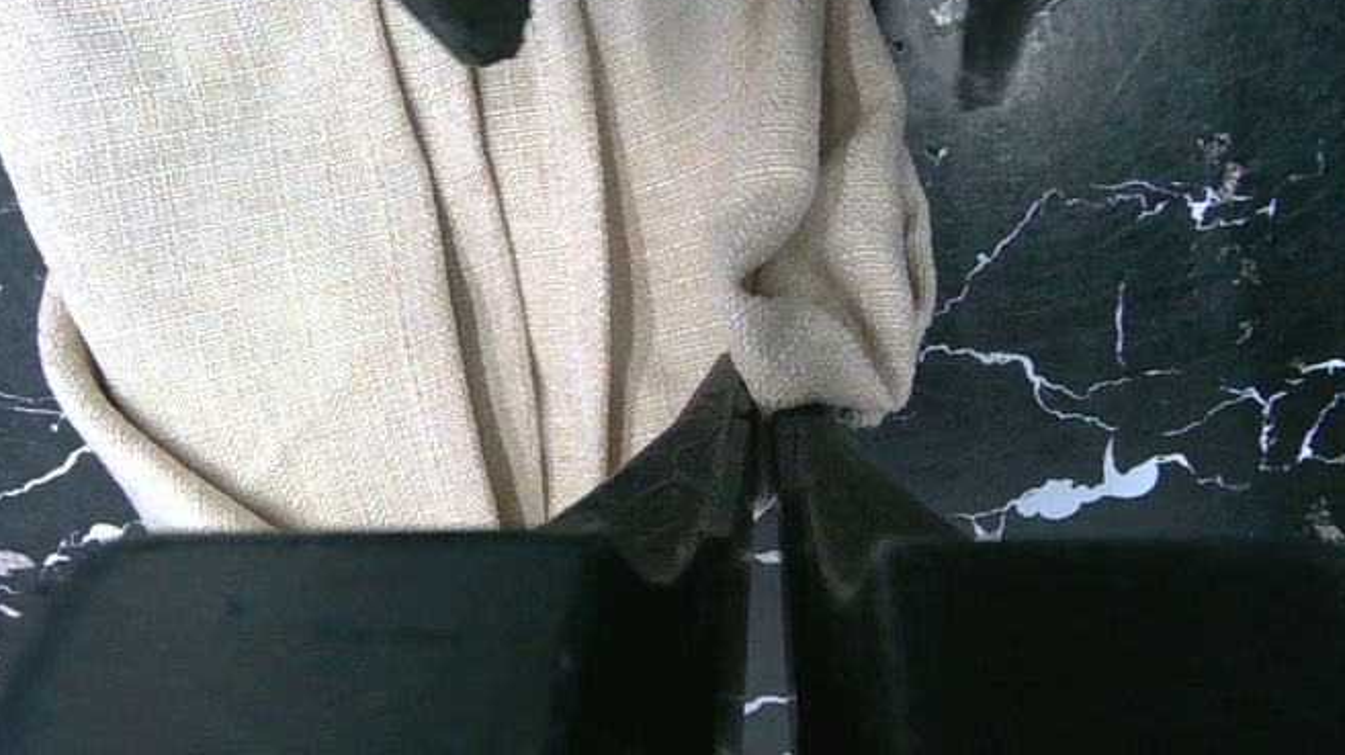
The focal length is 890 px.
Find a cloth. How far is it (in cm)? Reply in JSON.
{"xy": [416, 264], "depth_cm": 15.5}
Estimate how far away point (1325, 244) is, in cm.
16.6
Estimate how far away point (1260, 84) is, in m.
0.161
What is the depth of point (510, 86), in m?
0.153
